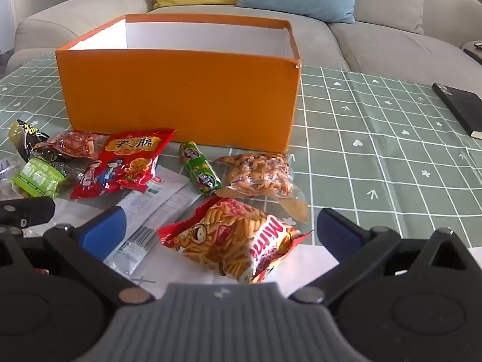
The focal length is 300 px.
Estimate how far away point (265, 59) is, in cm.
28.4
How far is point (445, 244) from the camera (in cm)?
6.6
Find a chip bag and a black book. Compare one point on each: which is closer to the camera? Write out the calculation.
Chip bag: at (239, 239), depth ≈ 19.3 cm
Black book: at (473, 114), depth ≈ 43.3 cm
Depths: 19.3 < 43.3
Closer to the camera: chip bag
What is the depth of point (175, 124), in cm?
34.1
